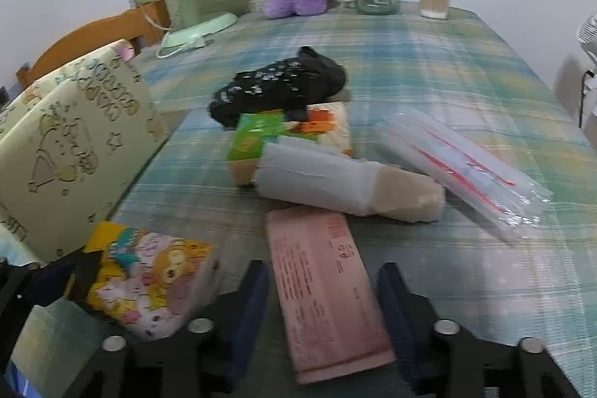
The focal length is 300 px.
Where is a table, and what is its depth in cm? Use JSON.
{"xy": [542, 297], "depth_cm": 10.7}
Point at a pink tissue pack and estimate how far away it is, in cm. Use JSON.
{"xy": [325, 293], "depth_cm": 11.8}
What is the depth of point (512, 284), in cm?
11.6
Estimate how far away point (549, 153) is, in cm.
17.1
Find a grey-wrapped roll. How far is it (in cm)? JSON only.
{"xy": [325, 177], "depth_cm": 14.4}
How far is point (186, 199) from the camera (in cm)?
17.8
